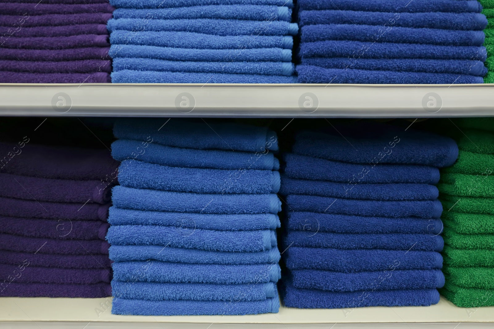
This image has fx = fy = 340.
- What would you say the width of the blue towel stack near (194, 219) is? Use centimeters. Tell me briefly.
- It measures about 30.8 centimeters.
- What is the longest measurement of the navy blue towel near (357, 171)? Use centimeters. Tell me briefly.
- Estimated 29.0 centimeters.
